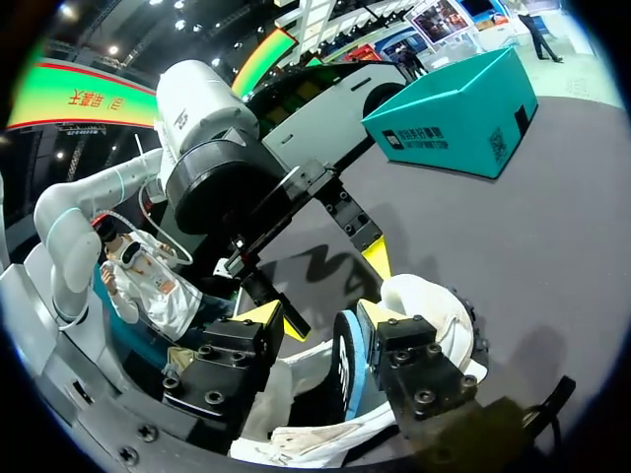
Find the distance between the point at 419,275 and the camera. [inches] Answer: Depth: 9.1 in.
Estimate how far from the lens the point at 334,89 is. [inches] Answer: The camera is 84.5 in from the point at 334,89.
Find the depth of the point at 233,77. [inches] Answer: About 184.2 in.
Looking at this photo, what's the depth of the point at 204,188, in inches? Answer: About 4.1 in.
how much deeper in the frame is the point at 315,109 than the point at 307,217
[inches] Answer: Just about 58.9 in.
